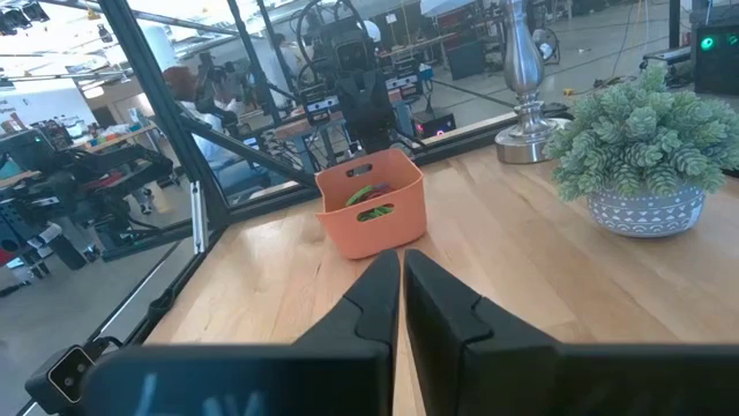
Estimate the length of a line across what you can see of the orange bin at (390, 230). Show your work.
Physical size ≈ 13.0 cm
Edge pixels: (320, 221), (423, 187)
Size in the image = sqrt((423 - 320)^2 + (221 - 187)^2) = 108 px
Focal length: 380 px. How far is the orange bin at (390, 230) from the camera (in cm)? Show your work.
Depth = focal length * physical size / size in the image = 380 * 13.0 / 108 = 45.7 cm
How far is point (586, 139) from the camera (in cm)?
33.8
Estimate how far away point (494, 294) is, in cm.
35.4
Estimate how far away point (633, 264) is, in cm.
33.4
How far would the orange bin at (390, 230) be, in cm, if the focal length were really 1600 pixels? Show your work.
Depth = focal length * physical size / size in the image = 1600 * 13.0 / 108 = 192.6 cm
